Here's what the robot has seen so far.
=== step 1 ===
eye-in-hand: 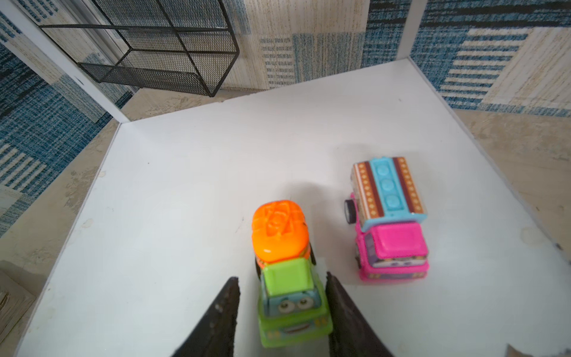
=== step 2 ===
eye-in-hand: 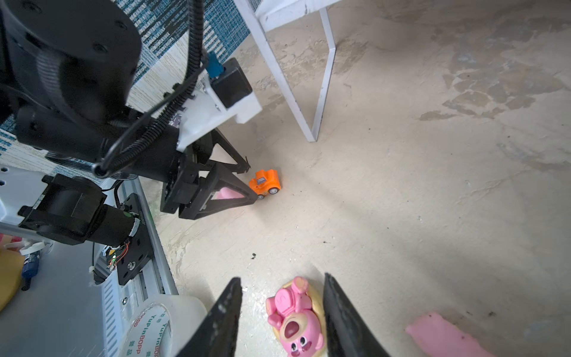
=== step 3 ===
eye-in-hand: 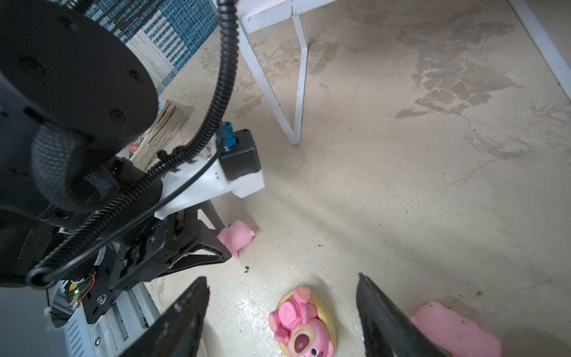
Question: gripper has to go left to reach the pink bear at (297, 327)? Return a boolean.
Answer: False

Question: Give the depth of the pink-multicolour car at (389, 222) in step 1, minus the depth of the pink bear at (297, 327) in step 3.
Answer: -9 cm

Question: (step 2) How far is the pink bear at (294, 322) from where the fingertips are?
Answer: 10 cm

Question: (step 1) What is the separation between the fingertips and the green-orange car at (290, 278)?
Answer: 2 cm

